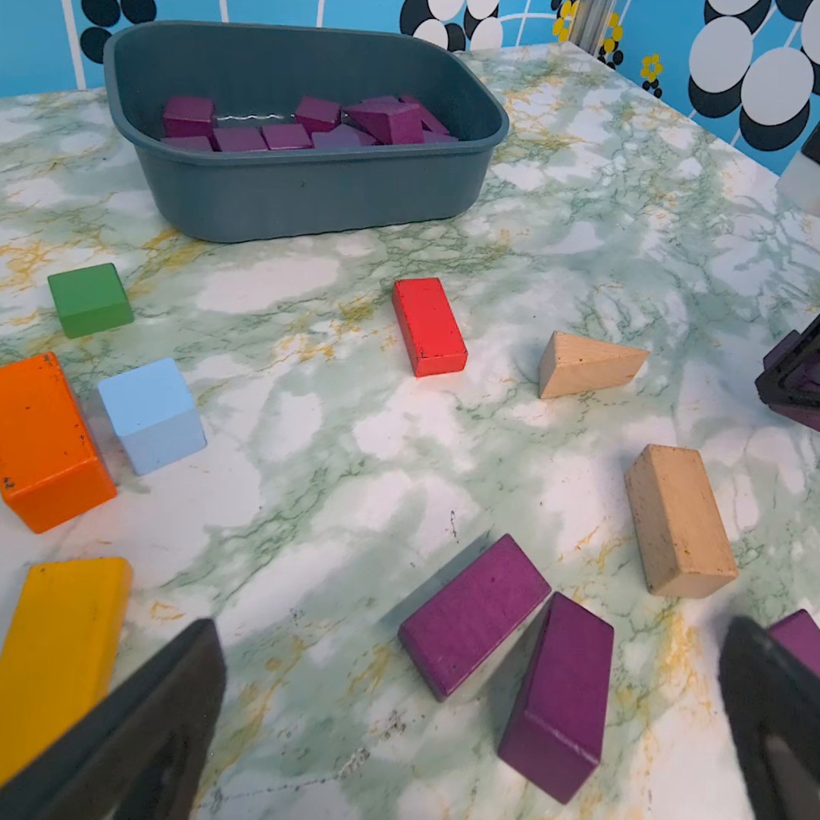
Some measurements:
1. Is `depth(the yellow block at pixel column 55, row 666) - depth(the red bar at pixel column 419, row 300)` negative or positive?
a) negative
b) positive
a
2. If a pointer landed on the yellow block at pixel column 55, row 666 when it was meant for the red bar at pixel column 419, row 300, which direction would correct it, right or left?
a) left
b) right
b
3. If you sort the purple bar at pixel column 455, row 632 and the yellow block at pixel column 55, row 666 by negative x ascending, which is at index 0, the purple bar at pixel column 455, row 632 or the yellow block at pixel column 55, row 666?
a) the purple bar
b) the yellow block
a
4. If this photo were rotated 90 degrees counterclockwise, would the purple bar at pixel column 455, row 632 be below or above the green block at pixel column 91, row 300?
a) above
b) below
a
